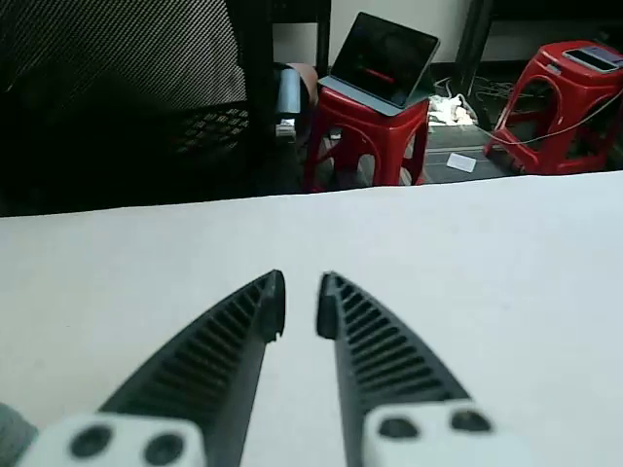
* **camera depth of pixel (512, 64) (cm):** 199.2
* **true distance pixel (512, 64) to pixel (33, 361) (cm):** 217.0
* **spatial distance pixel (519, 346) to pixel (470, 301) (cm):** 4.9
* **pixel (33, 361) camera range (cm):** 29.7
